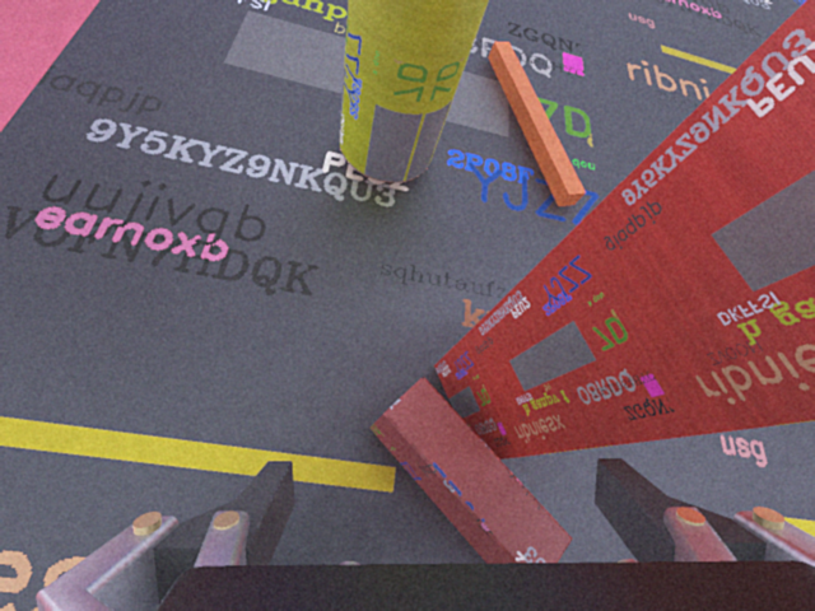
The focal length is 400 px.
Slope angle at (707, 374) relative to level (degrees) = 90°
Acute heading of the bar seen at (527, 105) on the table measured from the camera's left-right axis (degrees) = 75°
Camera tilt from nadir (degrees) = 27°
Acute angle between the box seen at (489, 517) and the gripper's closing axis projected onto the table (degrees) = 47°
